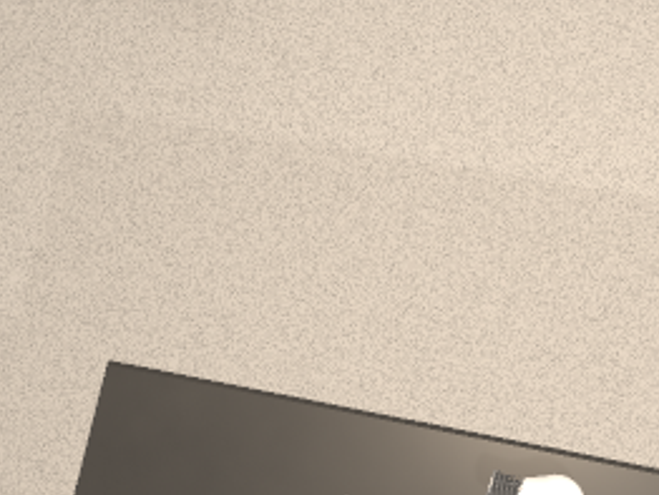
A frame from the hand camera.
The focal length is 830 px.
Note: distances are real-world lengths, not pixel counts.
the spot at (542,471) ↔ the spot at (320,159) distance	4 feet
depth at the spot at (542,335)	4 feet
the spot at (320,159) range from camera	5 feet
camera-to-spot at (280,157) distance	5 feet
the spot at (597,471) distance to camera	1 foot
the spot at (542,471) z-depth	1 foot
